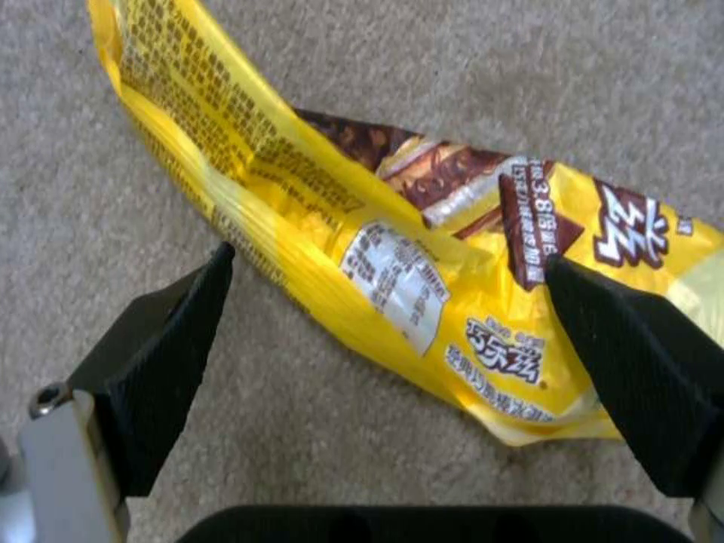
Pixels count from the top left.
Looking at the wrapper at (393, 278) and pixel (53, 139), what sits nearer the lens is the wrapper at (393, 278).
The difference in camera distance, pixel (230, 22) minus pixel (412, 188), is 25 mm.
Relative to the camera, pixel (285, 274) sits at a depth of 117 mm.
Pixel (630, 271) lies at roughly 113 mm from the camera.
